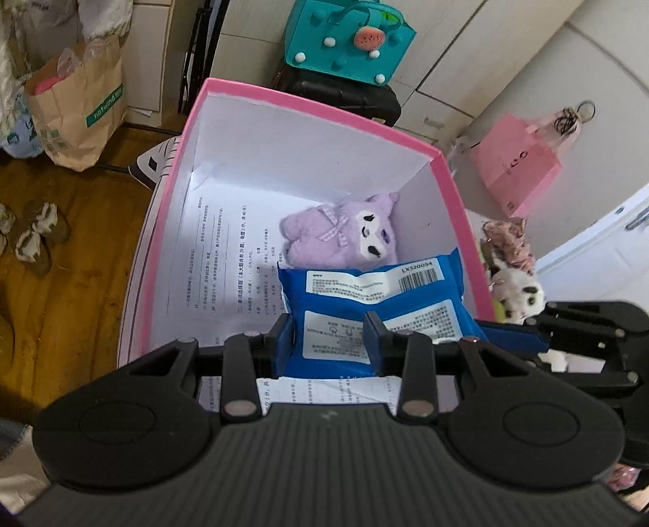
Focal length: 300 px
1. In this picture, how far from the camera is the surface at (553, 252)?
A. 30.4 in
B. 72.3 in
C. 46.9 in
A
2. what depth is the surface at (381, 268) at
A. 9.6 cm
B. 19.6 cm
B
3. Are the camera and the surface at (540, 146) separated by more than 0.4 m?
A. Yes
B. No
A
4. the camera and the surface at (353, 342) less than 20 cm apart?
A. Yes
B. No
A
